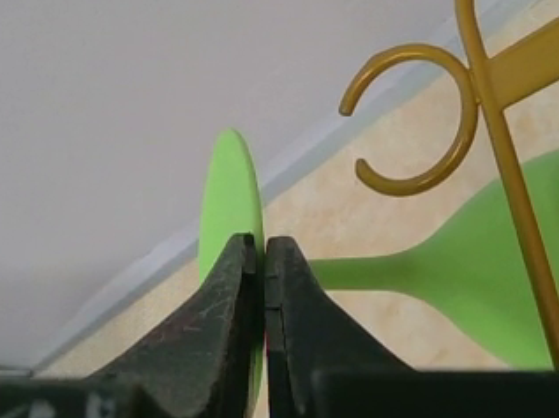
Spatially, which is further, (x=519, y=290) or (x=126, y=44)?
(x=126, y=44)

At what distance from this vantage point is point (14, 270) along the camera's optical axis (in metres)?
0.81

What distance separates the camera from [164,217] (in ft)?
2.51

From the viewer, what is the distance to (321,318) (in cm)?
9.7

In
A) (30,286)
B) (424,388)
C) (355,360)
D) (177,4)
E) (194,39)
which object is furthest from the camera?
(30,286)

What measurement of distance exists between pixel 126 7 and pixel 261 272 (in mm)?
411

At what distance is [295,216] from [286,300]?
56.6cm

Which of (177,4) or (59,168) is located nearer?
(177,4)

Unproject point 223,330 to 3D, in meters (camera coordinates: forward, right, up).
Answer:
(0.092, -0.007, -0.016)

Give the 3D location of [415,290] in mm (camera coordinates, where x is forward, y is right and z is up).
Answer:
(184, 36, -21)

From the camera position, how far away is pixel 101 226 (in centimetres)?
76.0

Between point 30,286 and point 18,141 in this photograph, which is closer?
point 18,141

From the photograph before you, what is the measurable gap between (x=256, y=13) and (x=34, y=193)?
30.3cm

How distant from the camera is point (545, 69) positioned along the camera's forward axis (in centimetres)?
12.9

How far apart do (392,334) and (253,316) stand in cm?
48.0

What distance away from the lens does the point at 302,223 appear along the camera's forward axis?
25.98 inches

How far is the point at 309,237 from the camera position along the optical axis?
2.133 ft

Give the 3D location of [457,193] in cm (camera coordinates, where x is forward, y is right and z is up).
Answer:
(53.5, 13.8, 1.3)

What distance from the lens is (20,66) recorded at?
0.52 metres

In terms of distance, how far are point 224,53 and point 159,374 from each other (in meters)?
0.50

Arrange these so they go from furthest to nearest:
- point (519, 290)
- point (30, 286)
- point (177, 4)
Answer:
1. point (30, 286)
2. point (177, 4)
3. point (519, 290)

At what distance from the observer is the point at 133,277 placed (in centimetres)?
85.9

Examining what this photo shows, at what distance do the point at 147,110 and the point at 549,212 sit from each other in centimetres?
46.8
